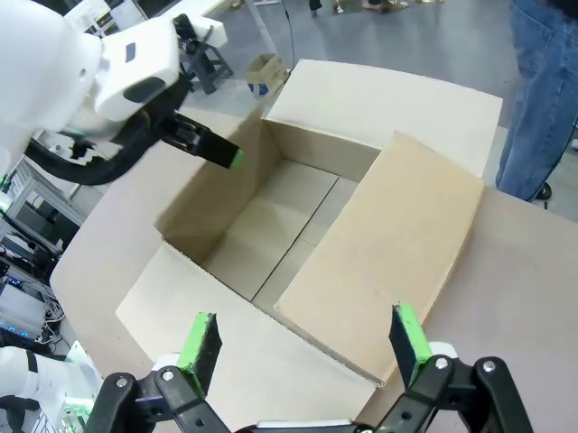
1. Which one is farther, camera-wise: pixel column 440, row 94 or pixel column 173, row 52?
Pixel column 440, row 94 is further away.
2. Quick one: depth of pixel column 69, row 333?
Somewhere near 167.3 cm.
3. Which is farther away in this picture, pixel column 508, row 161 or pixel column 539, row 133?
Pixel column 508, row 161 is the farther one.
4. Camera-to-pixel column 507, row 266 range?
Somewhere near 35.9 cm.
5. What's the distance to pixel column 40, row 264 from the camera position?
Looks like 164.4 cm.
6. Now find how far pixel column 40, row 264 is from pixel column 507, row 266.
Approximately 228.2 cm.
